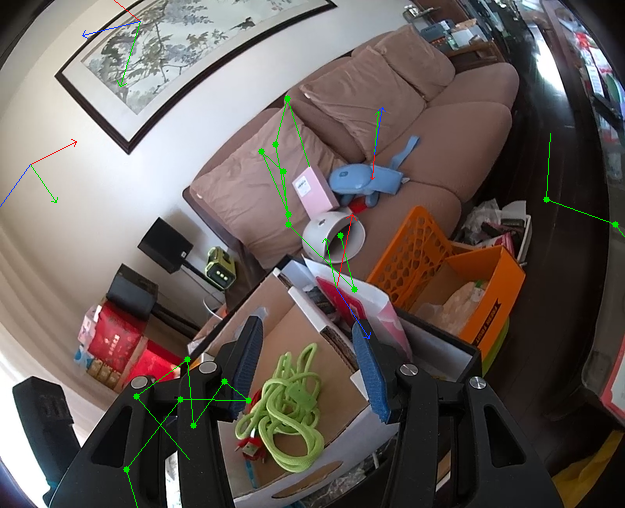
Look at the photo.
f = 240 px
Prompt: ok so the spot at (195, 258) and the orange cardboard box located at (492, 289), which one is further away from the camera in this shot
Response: the spot at (195, 258)

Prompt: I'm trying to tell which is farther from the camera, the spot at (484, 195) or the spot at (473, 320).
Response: the spot at (484, 195)

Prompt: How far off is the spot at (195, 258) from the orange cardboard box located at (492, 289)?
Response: roughly 123.6cm

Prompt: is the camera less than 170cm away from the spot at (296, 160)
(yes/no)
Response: yes

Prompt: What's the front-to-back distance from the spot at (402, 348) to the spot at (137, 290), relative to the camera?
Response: roughly 64.7cm

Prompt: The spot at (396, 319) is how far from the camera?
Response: roughly 17.6cm

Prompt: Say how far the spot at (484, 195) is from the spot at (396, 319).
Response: roughly 89.8cm

